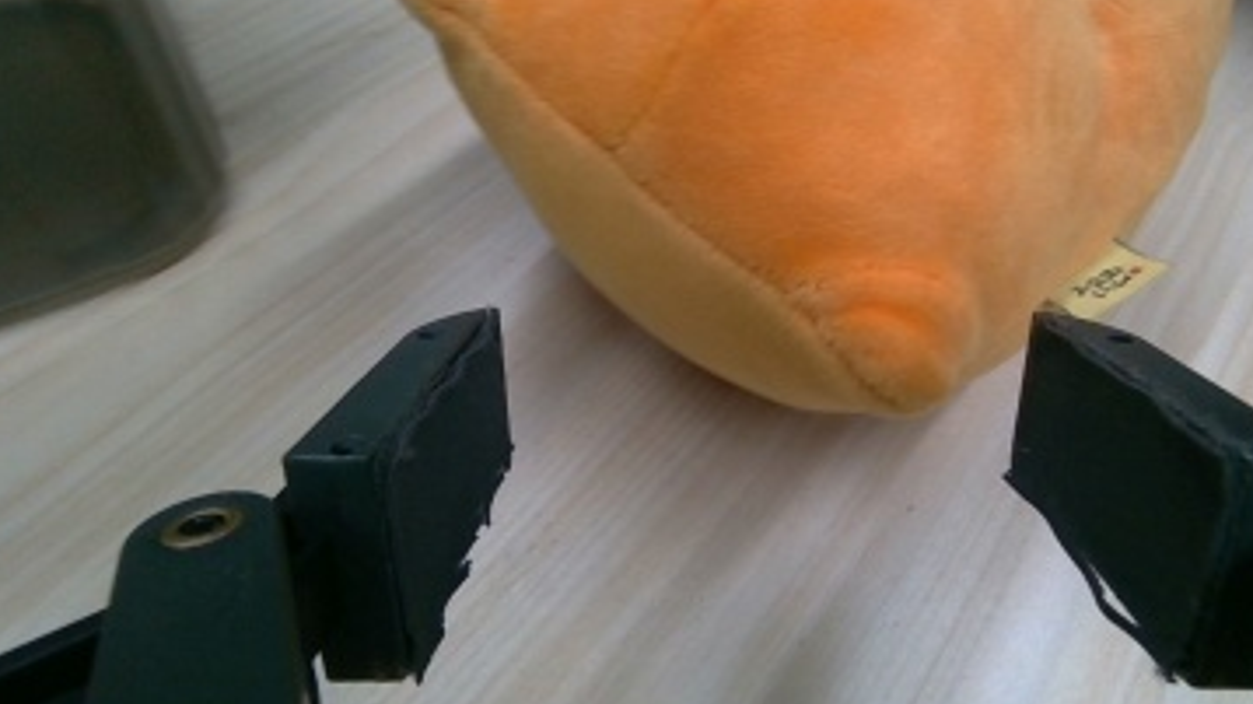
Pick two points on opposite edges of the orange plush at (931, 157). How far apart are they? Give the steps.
Physical size ≈ 12.5 cm
Opposite edges: (502, 157), (1177, 157)
Apparent size = 1177 - 502 = 675 px
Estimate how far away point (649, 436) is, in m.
0.16
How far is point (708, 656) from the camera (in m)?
0.13
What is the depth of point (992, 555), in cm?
14.8
